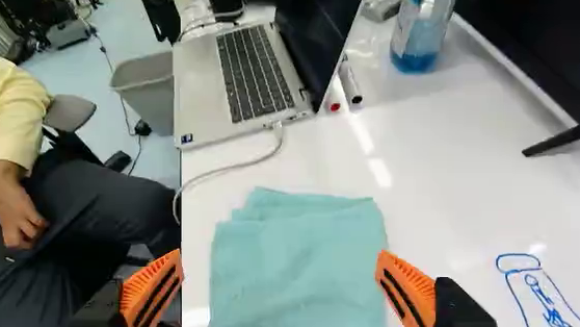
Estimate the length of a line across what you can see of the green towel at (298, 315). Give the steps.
Actual span ≈ 16.8 cm
Endpoints: (211, 315), (385, 315)
Span in the image = 385 - 211 = 174 px
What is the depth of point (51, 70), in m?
2.177
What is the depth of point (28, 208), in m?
0.518
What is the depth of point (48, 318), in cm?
48.7
